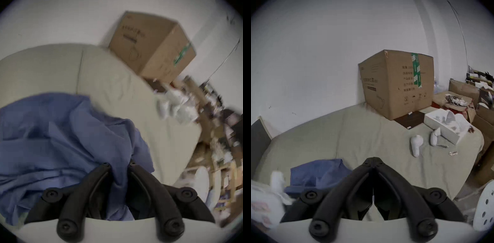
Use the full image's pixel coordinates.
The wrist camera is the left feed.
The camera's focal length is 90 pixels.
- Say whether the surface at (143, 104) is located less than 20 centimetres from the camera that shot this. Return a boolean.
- False
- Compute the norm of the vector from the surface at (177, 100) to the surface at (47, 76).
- approx 71.0 centimetres
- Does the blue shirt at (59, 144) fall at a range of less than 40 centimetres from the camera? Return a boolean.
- True
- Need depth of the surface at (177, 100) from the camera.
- 50.9 centimetres, roughly.
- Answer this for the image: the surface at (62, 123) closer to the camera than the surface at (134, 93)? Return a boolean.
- True
